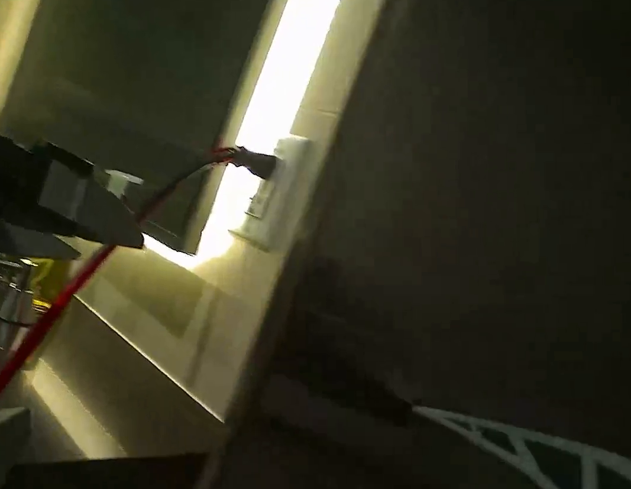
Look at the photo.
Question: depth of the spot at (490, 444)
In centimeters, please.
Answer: roughly 9.4 centimeters

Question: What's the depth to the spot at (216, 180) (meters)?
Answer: roughly 0.581 meters

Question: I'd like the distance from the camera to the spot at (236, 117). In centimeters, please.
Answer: roughly 59.1 centimeters

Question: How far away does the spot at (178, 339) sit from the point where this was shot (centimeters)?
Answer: roughly 64.1 centimeters

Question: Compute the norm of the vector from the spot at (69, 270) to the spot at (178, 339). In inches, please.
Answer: roughly 7.3 inches

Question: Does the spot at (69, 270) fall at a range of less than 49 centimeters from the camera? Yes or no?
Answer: no

